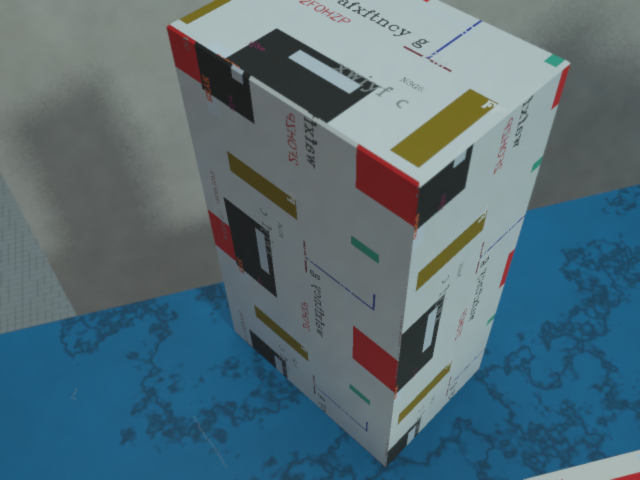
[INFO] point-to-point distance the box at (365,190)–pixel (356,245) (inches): 0.9
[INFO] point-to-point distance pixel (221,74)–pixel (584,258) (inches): 9.0
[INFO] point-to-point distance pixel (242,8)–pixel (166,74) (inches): 14.6
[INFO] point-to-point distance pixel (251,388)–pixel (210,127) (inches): 5.3
